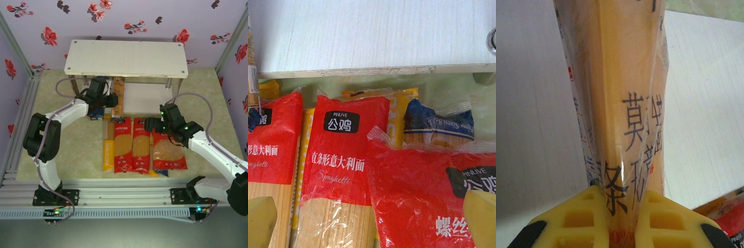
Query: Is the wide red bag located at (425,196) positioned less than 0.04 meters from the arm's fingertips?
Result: No
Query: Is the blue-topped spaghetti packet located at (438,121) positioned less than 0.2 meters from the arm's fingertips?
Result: Yes
